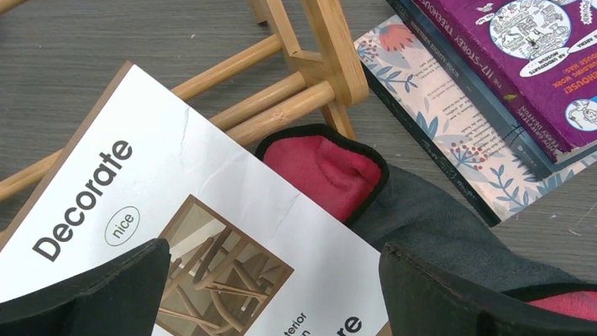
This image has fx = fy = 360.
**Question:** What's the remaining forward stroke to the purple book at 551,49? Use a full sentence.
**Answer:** The approach depth from the fingertips to the purple book at 551,49 is about 15.9 cm.

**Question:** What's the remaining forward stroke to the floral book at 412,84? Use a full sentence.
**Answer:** The approach depth from the fingertips to the floral book at 412,84 is about 19.0 cm.

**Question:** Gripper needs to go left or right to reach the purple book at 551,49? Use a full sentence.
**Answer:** The purple book at 551,49 is positioned to the gripper's right.

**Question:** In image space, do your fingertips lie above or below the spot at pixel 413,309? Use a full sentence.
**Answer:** The fingertips appear above the spot at pixel 413,309 in the picture.

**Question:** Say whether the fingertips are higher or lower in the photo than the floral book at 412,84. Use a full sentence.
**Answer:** In the photo, the fingertips appear lower than the floral book at 412,84.

